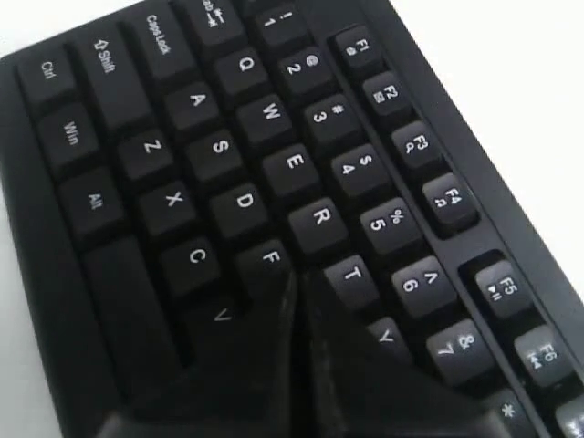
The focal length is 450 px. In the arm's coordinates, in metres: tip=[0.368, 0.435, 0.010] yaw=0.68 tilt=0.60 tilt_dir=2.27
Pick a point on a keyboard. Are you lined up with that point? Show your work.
Keyboard: at (202, 151)
Going straight down, the gripper lands at: (297, 326)
Error right in the image ≈ -0.030 m
Error up in the image ≈ 0.052 m
Image right, in the arm's axes = (cos(yaw), sin(yaw)) = (cos(0.68), sin(0.68)) = (0.778, 0.629)
Image up, in the arm's axes = (-sin(yaw), cos(yaw)) = (-0.629, 0.778)
Move = error right * image right + error up * image up = -0.030 * (0.778, 0.629) + 0.052 * (-0.629, 0.778) = (-0.056, 0.022) m
Goal = tip + move = (0.368, 0.435) + (-0.056, 0.022) = (0.312, 0.457) m
Distance to move = sqrt((-0.056)^2 + 0.022^2) = 0.060 m
Lined up (within 0.02 m)? 0.060 >= 0.02, so no
